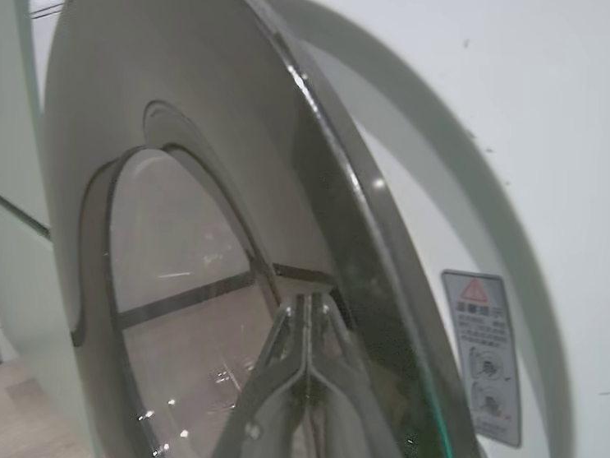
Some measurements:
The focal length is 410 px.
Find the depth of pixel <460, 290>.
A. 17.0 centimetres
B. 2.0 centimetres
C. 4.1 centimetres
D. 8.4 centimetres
A

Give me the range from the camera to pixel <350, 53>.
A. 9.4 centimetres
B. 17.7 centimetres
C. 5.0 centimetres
B

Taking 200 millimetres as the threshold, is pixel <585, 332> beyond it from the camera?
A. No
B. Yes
A

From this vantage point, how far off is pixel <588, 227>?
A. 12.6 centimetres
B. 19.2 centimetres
A

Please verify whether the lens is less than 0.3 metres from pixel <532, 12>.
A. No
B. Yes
B

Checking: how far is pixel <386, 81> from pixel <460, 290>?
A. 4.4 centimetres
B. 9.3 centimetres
B

